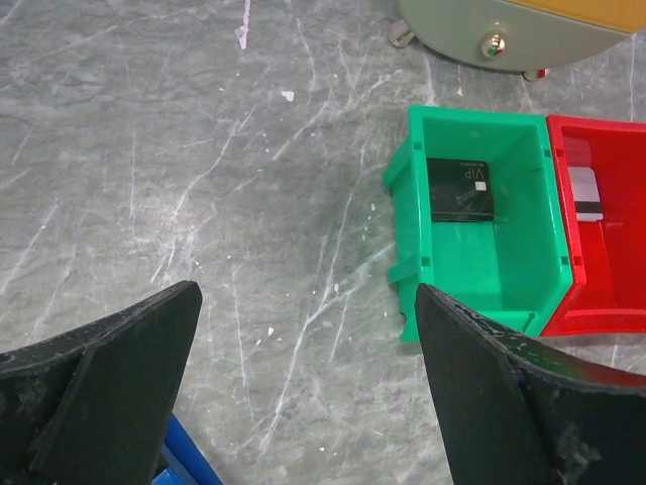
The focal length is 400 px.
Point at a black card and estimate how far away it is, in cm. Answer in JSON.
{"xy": [462, 188], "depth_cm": 37.8}
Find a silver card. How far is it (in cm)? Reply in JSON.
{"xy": [583, 192], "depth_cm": 40.0}
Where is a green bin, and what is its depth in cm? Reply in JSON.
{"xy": [474, 283], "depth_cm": 36.6}
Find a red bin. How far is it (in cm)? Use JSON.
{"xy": [606, 273], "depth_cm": 38.9}
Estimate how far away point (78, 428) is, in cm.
8.2
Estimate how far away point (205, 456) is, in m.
0.30
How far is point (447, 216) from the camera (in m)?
0.37
